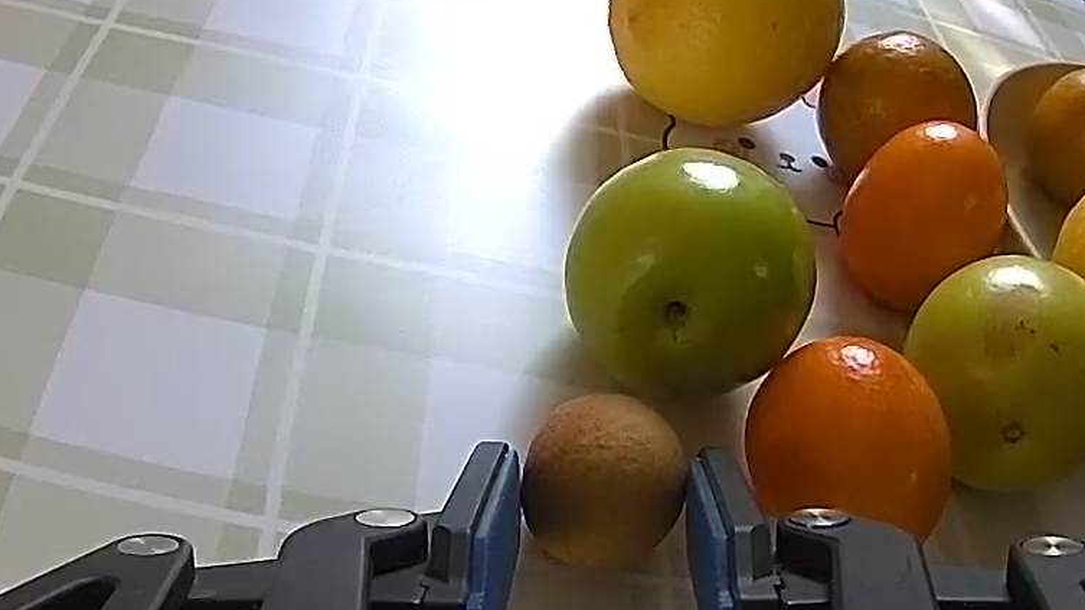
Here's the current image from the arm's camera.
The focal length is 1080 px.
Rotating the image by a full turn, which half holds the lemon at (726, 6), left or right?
Right.
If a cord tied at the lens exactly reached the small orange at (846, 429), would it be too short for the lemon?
Yes.
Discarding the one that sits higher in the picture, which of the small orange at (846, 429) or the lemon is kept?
The small orange.
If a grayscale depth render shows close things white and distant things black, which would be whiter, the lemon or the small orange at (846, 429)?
The small orange.
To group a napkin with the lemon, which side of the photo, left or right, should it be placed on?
Right.
